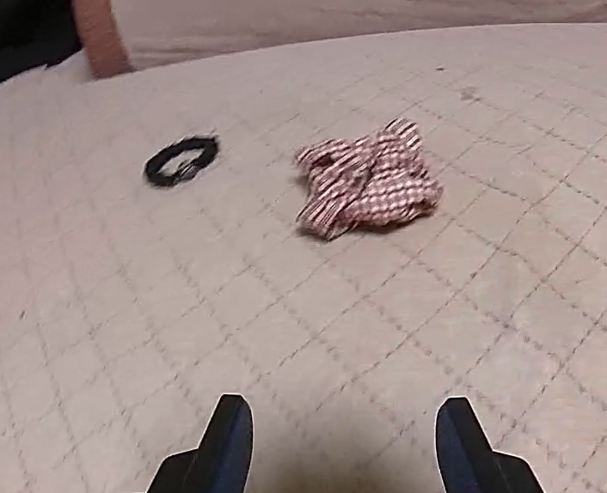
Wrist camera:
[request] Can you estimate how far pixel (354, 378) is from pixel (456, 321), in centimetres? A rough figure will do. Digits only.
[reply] 6
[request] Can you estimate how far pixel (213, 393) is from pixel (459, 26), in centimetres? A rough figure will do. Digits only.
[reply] 44
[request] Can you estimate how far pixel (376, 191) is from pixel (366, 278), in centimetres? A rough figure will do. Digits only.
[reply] 5
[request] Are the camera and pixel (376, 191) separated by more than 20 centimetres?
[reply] yes
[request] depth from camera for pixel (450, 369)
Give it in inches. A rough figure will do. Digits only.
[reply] 9
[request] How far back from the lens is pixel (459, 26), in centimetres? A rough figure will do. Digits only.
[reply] 49
